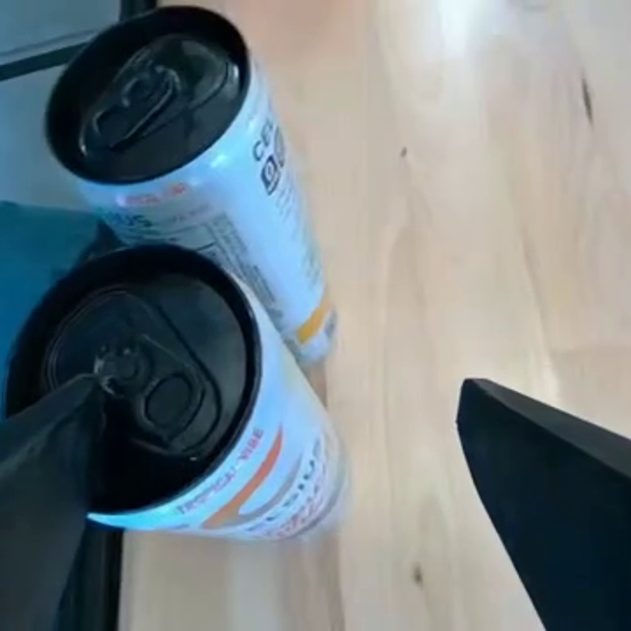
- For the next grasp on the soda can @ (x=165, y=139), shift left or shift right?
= left
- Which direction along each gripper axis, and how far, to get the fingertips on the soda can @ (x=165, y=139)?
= left by 2.7 cm, then up by 4.9 cm, then forward by 3.4 cm
